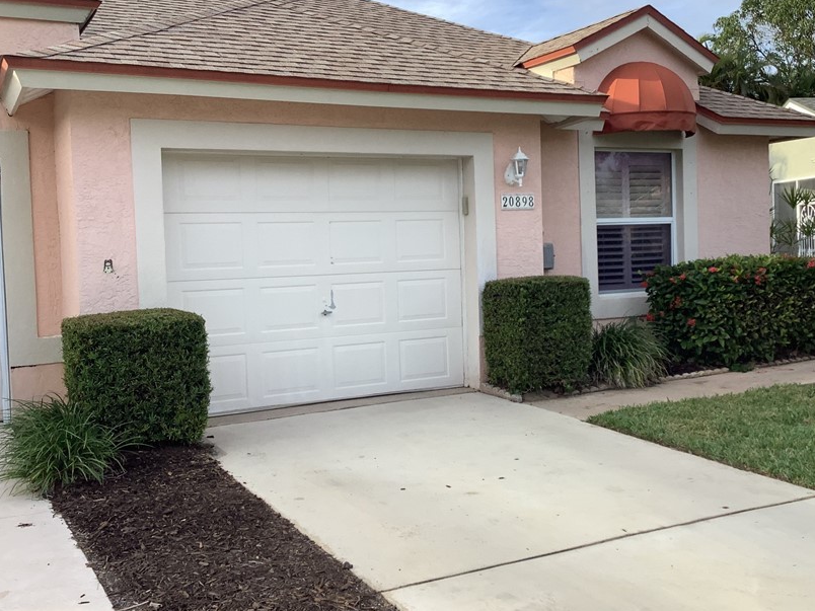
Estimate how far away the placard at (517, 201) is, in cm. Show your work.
Opposite edges: (500, 202), (535, 201)
Actual size ≈ 31.8 cm
Size in pixels = sqrt((535 - 500)^2 + (202 - 201)^2) = 35 px
Focal length ≈ 930 px
Distance from the camera = focal length * actual size / size in pixels = 930 * 31.8 / 35 = 845.0 cm
